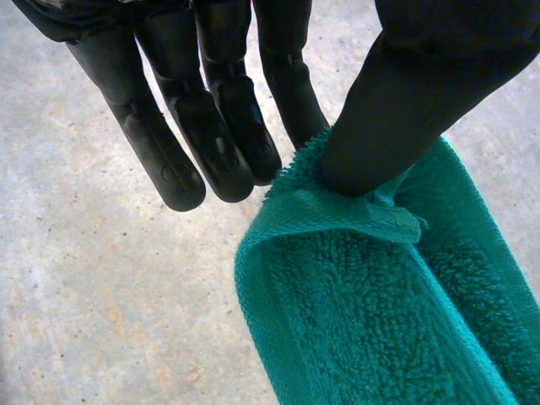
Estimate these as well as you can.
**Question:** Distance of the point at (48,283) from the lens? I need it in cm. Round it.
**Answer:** The depth is 67 centimeters.

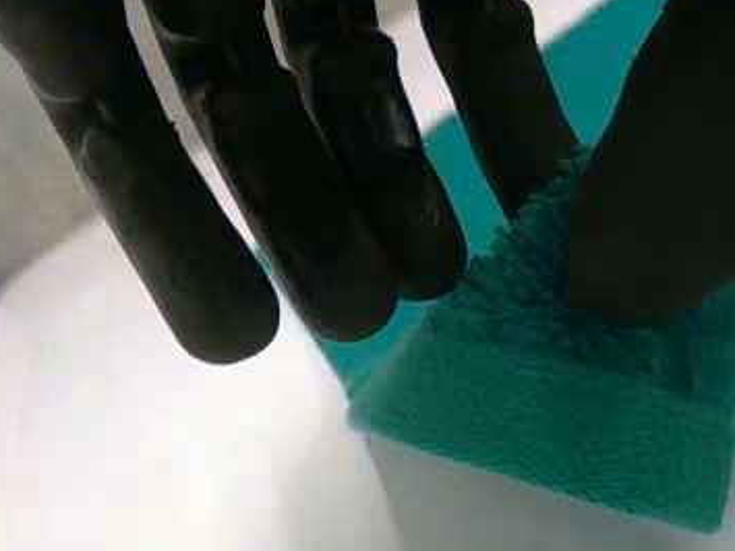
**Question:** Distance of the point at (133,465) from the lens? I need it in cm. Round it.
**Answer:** The depth is 38 centimeters.

